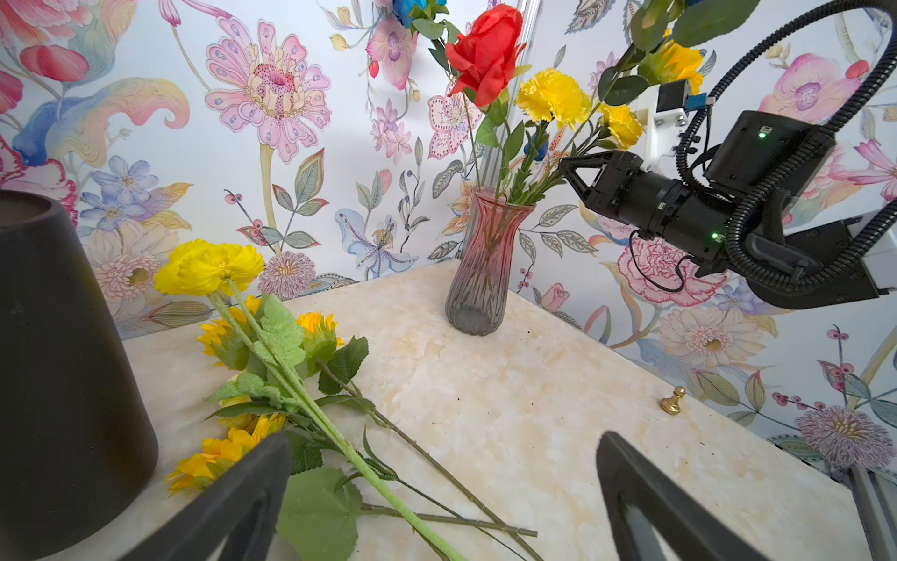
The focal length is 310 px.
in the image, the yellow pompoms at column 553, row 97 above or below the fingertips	above
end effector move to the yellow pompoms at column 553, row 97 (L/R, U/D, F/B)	10.9 centimetres right, 9.3 centimetres up and 29.2 centimetres forward
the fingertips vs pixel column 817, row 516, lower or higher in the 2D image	higher
